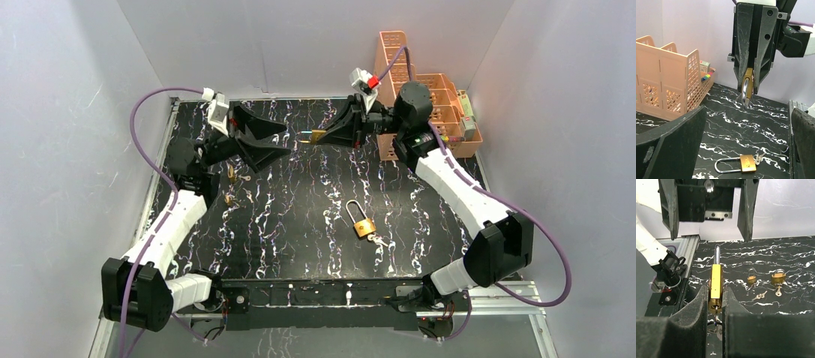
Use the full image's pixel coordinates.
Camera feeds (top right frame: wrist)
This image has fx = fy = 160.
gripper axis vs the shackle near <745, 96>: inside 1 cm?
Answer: No
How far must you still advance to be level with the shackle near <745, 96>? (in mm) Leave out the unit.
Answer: 32
